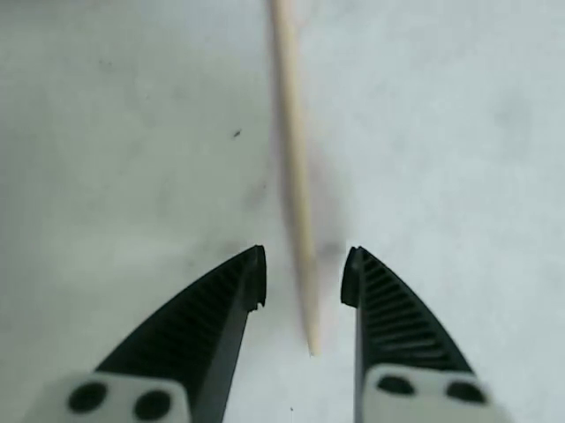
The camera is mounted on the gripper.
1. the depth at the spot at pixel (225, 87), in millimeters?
120
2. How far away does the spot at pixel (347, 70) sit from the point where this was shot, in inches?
4.7
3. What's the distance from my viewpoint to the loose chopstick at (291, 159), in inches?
5.0
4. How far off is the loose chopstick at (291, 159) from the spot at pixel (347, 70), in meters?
0.031
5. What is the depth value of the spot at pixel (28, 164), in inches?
4.9
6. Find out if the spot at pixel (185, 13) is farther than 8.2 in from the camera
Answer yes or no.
No
